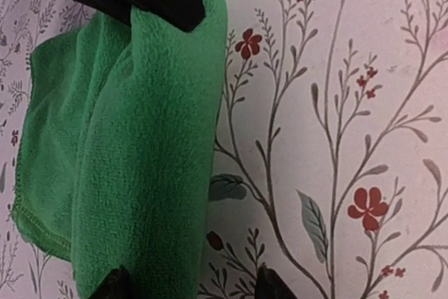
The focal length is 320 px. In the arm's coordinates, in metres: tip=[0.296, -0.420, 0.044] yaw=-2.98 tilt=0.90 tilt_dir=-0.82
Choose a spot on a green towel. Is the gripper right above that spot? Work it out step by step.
Green towel: at (113, 168)
Going straight down, the gripper lands at: (246, 264)
Error right in the image ≈ -0.022 m
Error up in the image ≈ 0.038 m
Image right, in the arm's axes = (cos(yaw), sin(yaw)) = (cos(-2.98), sin(-2.98)) = (-0.987, -0.161)
Image up, in the arm's axes = (-sin(yaw), cos(yaw)) = (0.161, -0.987)
Move = error right × image right + error up × image up = -0.022 × (-0.987, -0.161) + 0.038 × (0.161, -0.987) = (0.028, -0.034) m
Goal = tip + move = (0.296, -0.420) + (0.028, -0.034) = (0.324, -0.454) m
Length of the move = √(0.028² + (-0.034)²) = 0.044 m
Lined up (within 0.02 m)? 0.044 ≥ 0.02, so no
